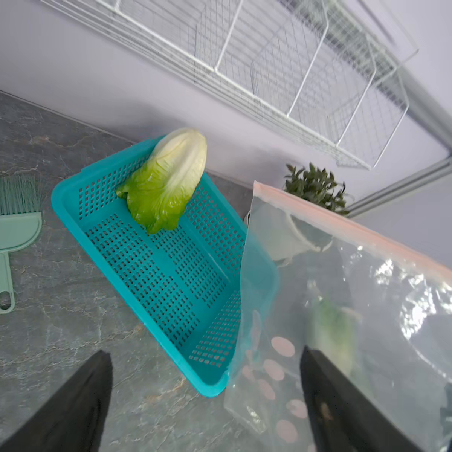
1. What is the current distance between the fingertips and the teal basket near column 174, row 272? No need to be exact.
approx. 0.41 metres
